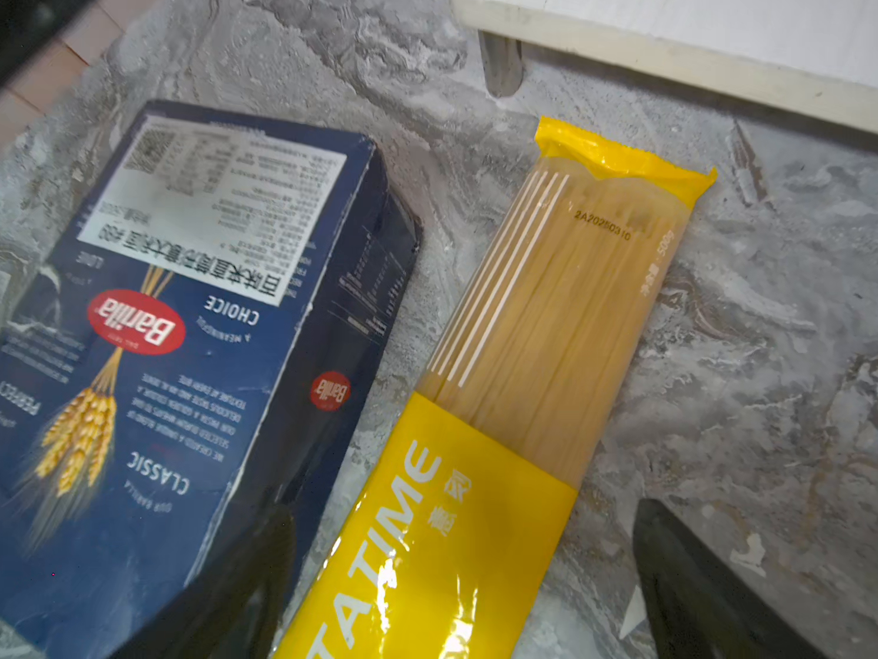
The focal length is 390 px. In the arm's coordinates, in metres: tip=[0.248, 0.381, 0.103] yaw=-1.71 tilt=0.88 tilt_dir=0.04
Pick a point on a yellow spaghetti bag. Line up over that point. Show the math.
Yellow spaghetti bag: at (432, 574)
Where the gripper would land: (486, 506)
Gap right in the image ~ -0.019 m
Gap up in the image ~ -0.021 m
Image right, in the arm's axes = (cos(yaw), sin(yaw)) = (cos(-1.71), sin(-1.71)) = (-0.139, -0.990)
Image up, in the arm's axes = (-sin(yaw), cos(yaw)) = (0.990, -0.139)
Move = gap right * image right + gap up * image up = -0.019 * (-0.139, -0.990) + (-0.021) * (0.990, -0.139) = (-0.018, 0.022) m
New position = tip + move = (0.248, 0.381) + (-0.018, 0.022) = (0.230, 0.403) m
Length of the move = sqrt((-0.018)**2 + 0.022**2) = 0.028 m
Lined up before moving (within 0.02 m)? 0.028 >= 0.02, so no
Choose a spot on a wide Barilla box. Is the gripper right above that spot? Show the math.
Wide Barilla box: at (162, 402)
Where the gripper would land: (486, 506)
Gap right in the image ~ -0.111 m
Gap up in the image ~ 0.034 m
Image right, in the arm's axes = (cos(yaw), sin(yaw)) = (cos(-1.71), sin(-1.71)) = (-0.139, -0.990)
Image up, in the arm's axes = (-sin(yaw), cos(yaw)) = (0.990, -0.139)
Move = gap right * image right + gap up * image up = -0.111 * (-0.139, -0.990) + 0.034 * (0.990, -0.139) = (0.049, 0.105) m
New position = tip + move = (0.248, 0.381) + (0.049, 0.105) = (0.297, 0.486) m
Length of the move = sqrt(0.049**2 + 0.105**2) = 0.116 m
Lined up (within 0.02 m)? 0.116 >= 0.02, so no
